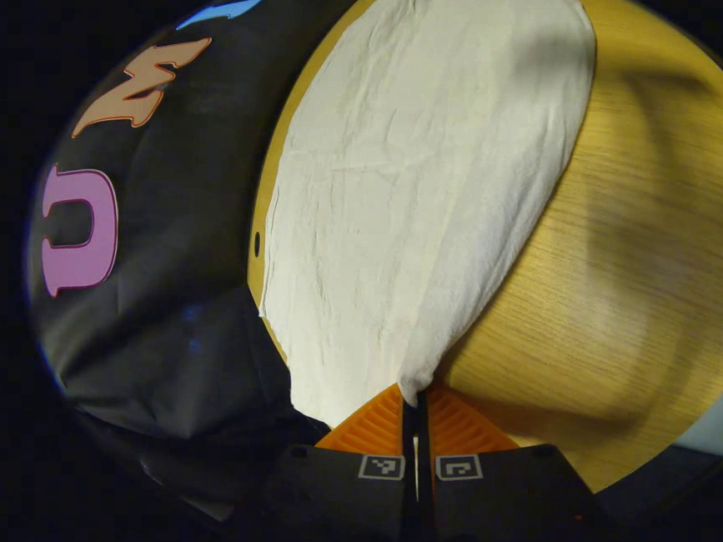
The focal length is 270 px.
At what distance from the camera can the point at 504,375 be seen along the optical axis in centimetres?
9.0

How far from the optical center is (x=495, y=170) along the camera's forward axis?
8.3 centimetres

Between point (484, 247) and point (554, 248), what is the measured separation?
0.03m

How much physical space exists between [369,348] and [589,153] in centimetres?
17.0

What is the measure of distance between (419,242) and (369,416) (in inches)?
3.73

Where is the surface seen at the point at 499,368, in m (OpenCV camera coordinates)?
(0.055, 0.047, 0.092)

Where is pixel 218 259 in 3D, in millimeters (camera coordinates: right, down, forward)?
(-320, -28, 529)

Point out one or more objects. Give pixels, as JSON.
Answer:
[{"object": "round wooden table", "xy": [655, 243]}]

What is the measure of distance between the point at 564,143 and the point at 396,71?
0.14 metres

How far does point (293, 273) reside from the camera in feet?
0.91

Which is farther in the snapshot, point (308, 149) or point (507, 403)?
point (308, 149)

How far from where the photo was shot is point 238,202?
518mm

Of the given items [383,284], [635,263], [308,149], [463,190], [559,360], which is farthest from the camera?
[308,149]

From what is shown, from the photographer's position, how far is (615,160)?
0.05 m

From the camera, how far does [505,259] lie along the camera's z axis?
87 millimetres

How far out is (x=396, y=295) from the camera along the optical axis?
5.69 inches

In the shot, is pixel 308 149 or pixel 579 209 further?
pixel 308 149

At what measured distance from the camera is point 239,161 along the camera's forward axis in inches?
18.92
